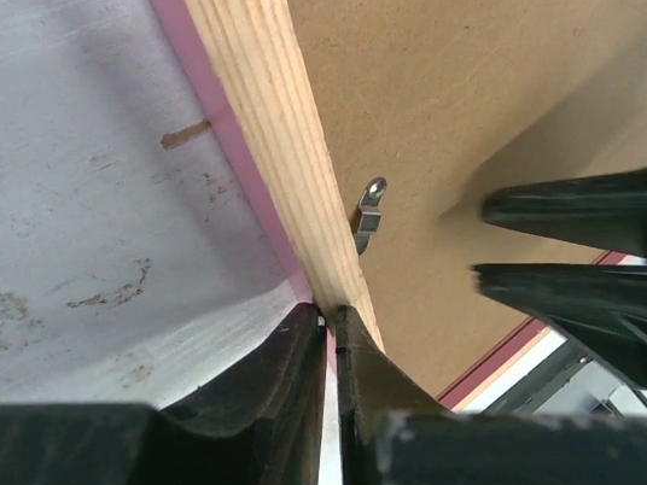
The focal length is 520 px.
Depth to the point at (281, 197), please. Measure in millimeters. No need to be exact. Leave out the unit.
111
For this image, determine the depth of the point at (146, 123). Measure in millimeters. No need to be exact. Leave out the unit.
101
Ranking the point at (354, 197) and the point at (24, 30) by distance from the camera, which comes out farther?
point at (354, 197)
